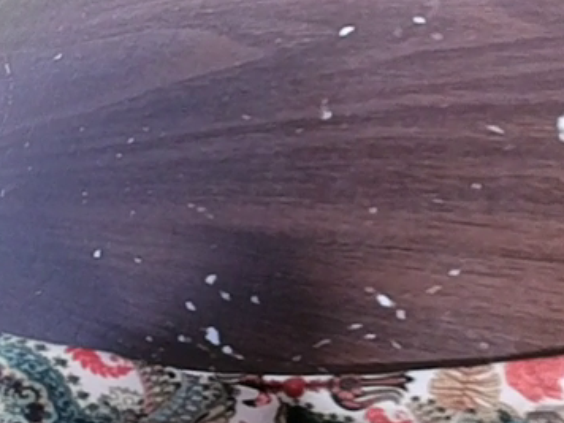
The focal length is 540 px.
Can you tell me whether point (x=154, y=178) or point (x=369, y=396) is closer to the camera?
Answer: Point (x=369, y=396)
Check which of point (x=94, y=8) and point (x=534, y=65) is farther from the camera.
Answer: Point (x=94, y=8)
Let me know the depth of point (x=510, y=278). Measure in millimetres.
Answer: Roughly 103 millimetres
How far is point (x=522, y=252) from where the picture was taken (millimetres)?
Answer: Roughly 102 millimetres
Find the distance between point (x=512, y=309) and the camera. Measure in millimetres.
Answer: Roughly 100 millimetres
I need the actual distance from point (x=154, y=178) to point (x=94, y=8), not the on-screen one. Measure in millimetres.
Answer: Roughly 116 millimetres
